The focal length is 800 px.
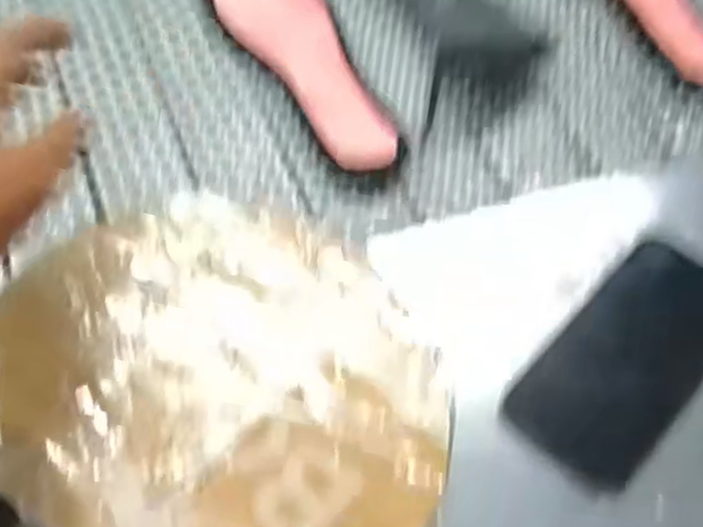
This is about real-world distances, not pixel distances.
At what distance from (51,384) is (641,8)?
0.526 m

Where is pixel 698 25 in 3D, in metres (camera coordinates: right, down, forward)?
(0.250, -0.173, 0.644)

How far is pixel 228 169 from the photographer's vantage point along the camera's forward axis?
54.2 cm

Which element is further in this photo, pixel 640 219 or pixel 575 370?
pixel 640 219

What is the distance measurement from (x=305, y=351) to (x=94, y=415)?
0.104m

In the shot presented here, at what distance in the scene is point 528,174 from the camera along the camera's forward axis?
1.878 feet

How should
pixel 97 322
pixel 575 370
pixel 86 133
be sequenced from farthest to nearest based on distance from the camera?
pixel 86 133, pixel 575 370, pixel 97 322

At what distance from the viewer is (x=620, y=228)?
1.760 feet

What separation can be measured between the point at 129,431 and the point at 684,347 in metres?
0.318

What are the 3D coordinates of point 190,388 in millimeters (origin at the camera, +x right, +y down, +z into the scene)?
(-75, 58, 362)

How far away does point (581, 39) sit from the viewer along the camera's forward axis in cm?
64.2

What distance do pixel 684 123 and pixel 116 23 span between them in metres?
0.417

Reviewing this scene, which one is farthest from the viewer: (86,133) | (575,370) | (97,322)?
(86,133)

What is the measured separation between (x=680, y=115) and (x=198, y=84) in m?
0.348

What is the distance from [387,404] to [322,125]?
0.796ft

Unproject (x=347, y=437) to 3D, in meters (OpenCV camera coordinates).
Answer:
(-0.002, 0.079, 0.361)

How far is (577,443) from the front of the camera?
1.458 ft

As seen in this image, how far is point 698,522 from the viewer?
0.430 m

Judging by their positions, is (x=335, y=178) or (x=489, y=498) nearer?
(x=489, y=498)

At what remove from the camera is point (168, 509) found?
12.97 inches

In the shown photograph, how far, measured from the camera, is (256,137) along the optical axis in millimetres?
559

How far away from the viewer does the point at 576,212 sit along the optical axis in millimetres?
550
